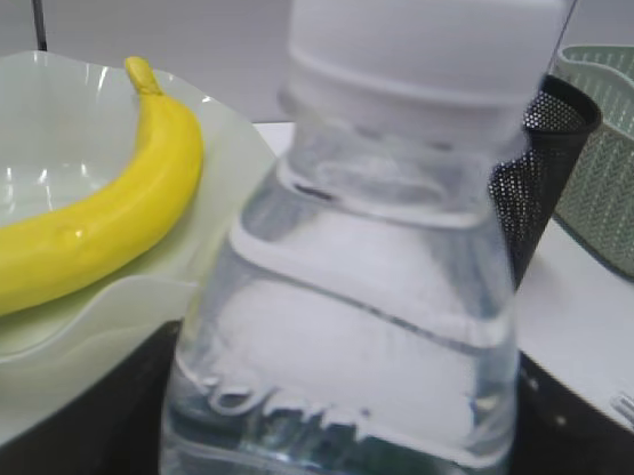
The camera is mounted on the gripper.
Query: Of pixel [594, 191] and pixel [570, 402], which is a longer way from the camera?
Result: Pixel [594, 191]
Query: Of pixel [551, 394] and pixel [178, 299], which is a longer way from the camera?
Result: Pixel [178, 299]
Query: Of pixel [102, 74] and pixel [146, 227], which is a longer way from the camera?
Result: Pixel [102, 74]
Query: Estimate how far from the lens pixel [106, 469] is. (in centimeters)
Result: 7.6 cm
